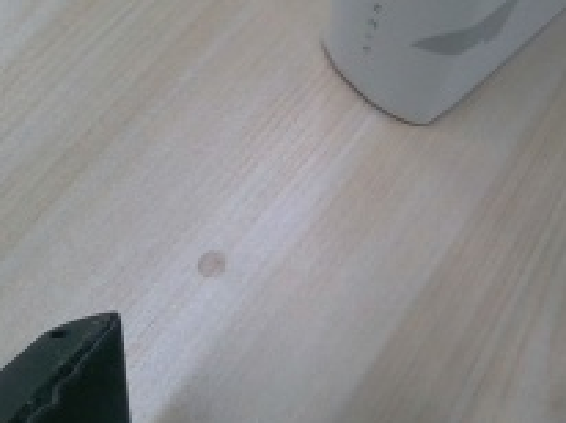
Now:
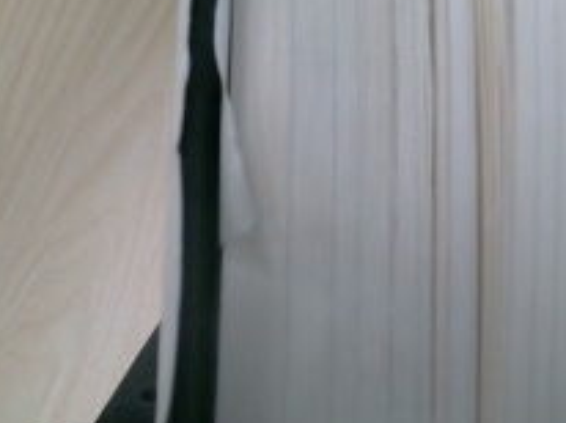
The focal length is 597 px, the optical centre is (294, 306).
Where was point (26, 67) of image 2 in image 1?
out of view
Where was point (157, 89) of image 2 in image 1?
out of view
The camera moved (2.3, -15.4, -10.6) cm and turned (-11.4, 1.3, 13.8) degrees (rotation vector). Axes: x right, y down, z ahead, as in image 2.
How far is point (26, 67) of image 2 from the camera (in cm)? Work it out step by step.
Same point in image 1: out of view, so can't triangulate
Estimated depth ≈ 26.6 cm
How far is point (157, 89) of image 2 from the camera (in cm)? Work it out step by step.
Same point in image 1: out of view, so can't triangulate
Estimated depth ≈ 26.8 cm
